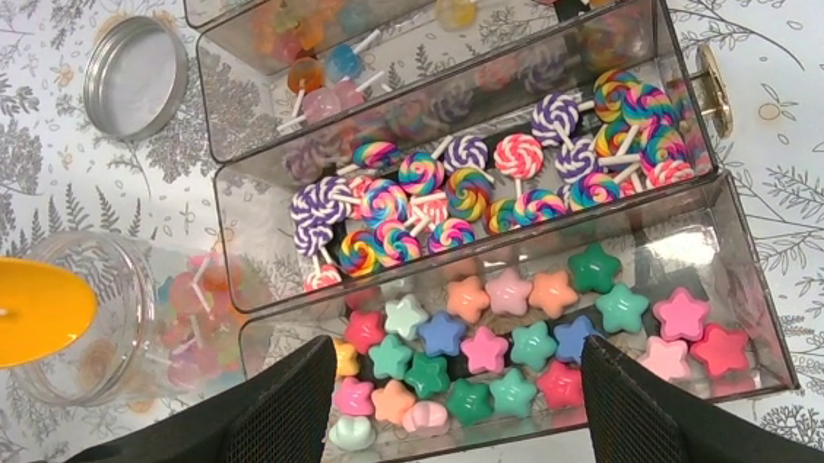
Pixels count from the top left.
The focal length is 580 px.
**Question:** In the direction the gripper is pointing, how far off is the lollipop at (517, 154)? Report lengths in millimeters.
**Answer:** around 156 mm

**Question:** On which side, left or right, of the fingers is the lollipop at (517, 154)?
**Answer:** right

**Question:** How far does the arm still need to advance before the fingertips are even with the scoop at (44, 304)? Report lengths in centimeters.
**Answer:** around 7.4 cm

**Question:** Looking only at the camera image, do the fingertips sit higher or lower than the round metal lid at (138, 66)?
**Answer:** lower

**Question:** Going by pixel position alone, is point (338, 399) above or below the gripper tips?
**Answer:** below

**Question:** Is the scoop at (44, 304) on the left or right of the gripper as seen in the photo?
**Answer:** left

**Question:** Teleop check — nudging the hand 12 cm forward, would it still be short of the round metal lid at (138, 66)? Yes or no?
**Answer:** yes

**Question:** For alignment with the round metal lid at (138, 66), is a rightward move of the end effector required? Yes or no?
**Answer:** no

